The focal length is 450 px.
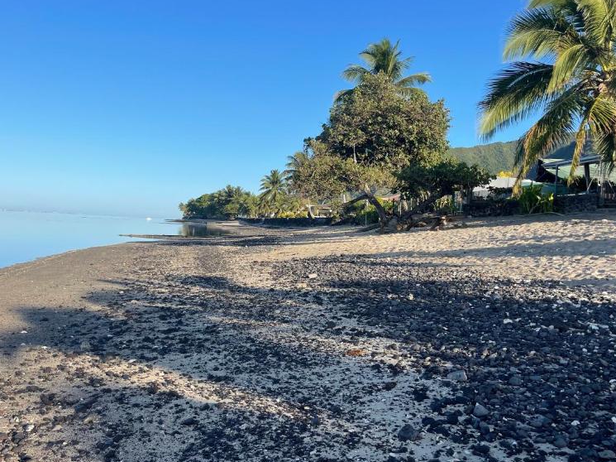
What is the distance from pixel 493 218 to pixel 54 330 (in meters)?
20.2

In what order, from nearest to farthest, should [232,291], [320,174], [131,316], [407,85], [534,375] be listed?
[534,375] < [131,316] < [232,291] < [320,174] < [407,85]

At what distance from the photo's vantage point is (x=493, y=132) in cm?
1748

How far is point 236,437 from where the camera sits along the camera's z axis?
4.08 m

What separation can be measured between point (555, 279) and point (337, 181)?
15094 mm

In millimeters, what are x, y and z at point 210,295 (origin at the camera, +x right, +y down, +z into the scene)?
(-2452, 1598, 11121)

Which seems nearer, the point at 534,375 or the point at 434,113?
the point at 534,375

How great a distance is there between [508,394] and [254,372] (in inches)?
112

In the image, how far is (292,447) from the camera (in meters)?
3.91

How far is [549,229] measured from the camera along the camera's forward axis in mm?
15504

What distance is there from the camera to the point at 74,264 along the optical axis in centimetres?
1937

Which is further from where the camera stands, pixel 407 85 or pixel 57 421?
pixel 407 85

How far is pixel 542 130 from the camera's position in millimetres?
16242

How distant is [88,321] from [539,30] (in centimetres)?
1640

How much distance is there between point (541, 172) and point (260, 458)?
29.5m

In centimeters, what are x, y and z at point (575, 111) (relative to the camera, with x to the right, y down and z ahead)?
(910, -411, 1633)

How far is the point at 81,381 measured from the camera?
217 inches

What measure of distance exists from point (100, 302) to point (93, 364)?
5044 mm

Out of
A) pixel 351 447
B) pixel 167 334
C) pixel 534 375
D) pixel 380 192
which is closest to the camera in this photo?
pixel 351 447

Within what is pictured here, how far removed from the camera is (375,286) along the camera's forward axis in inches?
422

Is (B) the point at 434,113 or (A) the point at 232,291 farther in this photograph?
(B) the point at 434,113

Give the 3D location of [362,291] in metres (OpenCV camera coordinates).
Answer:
(1.20, 1.34, 10.37)

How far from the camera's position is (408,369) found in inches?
222
